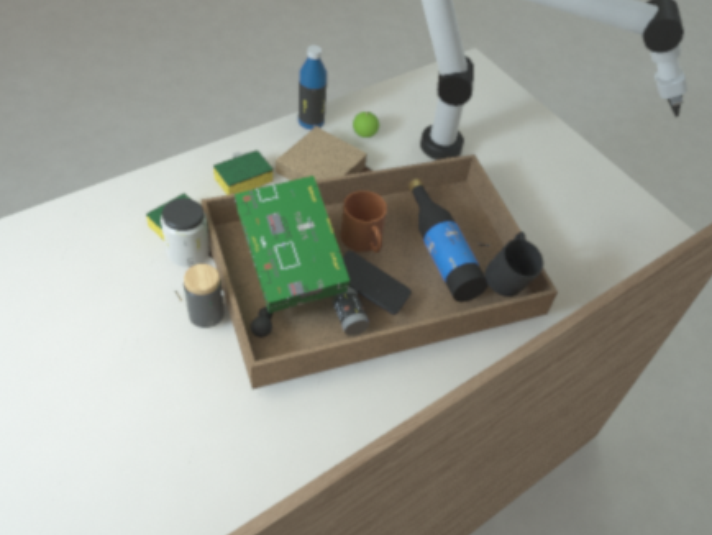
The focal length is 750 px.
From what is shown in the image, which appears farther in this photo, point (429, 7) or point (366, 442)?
point (429, 7)

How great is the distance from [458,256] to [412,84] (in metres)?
0.64

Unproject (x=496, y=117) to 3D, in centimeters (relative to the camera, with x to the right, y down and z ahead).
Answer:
(35.2, -37.7, 186.2)

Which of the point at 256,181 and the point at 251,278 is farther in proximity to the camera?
the point at 256,181

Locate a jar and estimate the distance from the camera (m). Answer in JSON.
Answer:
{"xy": [186, 232], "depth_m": 1.407}

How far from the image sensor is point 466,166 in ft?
5.46

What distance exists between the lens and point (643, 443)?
2324 millimetres

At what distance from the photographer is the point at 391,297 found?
1.43 meters

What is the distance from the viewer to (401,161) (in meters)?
1.73

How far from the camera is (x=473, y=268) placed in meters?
1.44

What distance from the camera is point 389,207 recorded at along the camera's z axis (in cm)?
162.7

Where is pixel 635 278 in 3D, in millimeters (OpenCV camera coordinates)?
(505, 19, 1312)

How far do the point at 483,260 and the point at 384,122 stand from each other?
465 millimetres

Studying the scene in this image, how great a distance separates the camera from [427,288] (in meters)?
1.50

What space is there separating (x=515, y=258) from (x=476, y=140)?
1.471ft

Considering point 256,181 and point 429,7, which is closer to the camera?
point 429,7

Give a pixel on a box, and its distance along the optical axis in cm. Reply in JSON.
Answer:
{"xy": [320, 158], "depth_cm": 165.3}

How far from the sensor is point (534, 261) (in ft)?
4.67

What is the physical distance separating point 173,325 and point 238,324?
0.15 metres

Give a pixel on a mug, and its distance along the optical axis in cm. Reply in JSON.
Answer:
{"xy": [358, 230], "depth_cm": 149.2}
